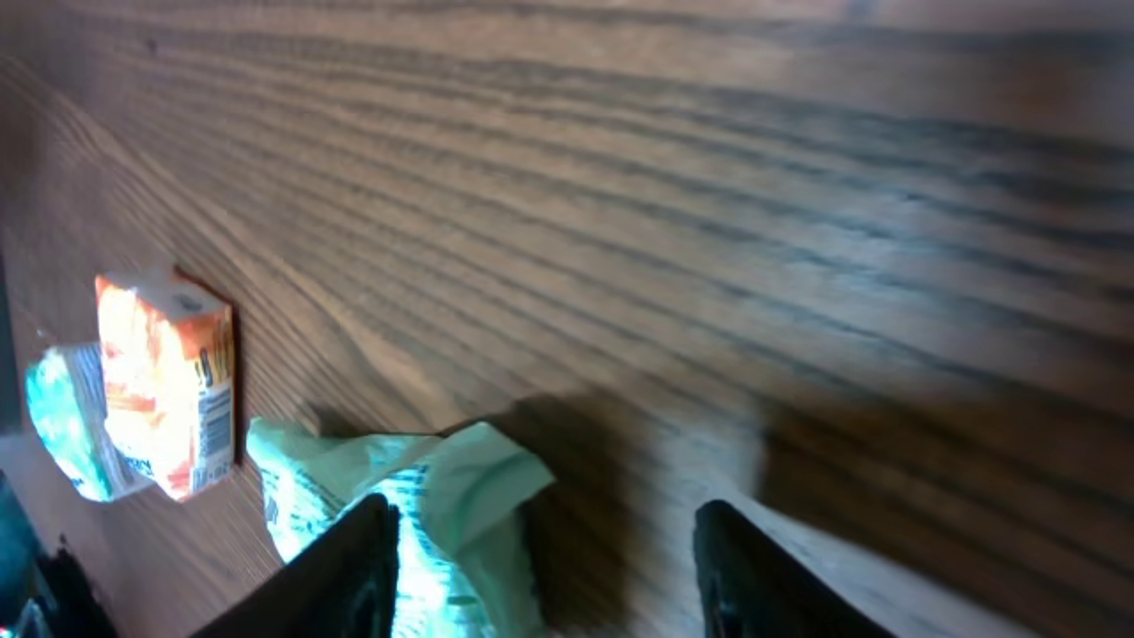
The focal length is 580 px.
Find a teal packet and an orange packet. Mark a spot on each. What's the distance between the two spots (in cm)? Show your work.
Teal packet: at (64, 374), depth ≈ 26.1 cm
Orange packet: at (163, 318), depth ≈ 19.0 cm
Difference across the image ≈ 9.8 cm
Depth difference = 26.1 - 19.0 = 7.1 cm
Straight-line distance = √(difference across the image² + depth difference²) = √(9.8² + 7.1²) = 12.1 cm
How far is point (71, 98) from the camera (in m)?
0.264
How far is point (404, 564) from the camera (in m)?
0.110
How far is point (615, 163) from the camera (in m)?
0.108
